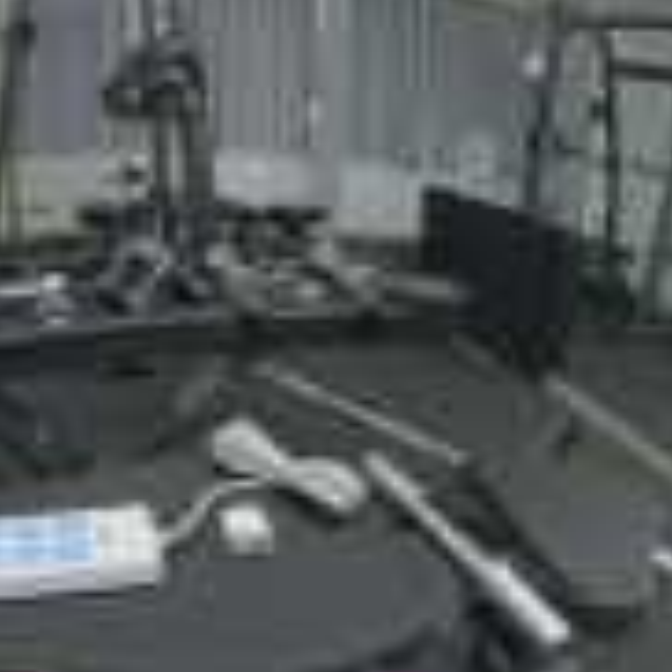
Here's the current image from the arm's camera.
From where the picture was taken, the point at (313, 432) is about 213.9 cm away.
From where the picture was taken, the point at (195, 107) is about 233.5 cm away.
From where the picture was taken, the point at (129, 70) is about 216.4 cm away.
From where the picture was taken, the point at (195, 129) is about 237.7 cm away.
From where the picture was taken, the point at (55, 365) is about 103.6 cm away.
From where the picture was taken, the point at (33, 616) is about 49.8 cm away.
